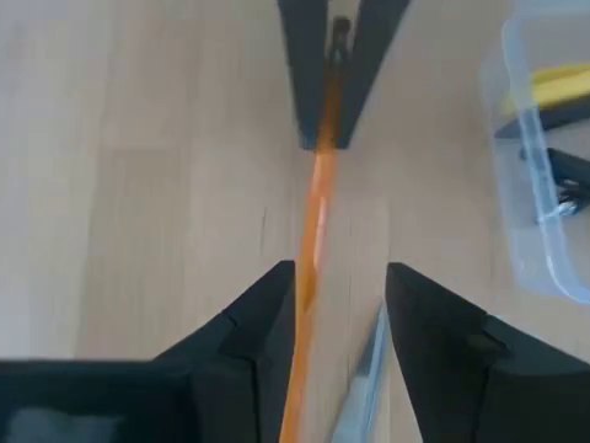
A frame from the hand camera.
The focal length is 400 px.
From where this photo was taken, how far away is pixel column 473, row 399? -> 6.2 centimetres
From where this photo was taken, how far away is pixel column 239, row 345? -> 6.4 centimetres
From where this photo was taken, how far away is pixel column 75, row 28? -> 21.4 centimetres
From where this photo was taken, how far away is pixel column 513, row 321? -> 17.9 centimetres
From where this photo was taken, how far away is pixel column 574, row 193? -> 18.3 centimetres
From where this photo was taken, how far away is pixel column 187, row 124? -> 20.1 centimetres
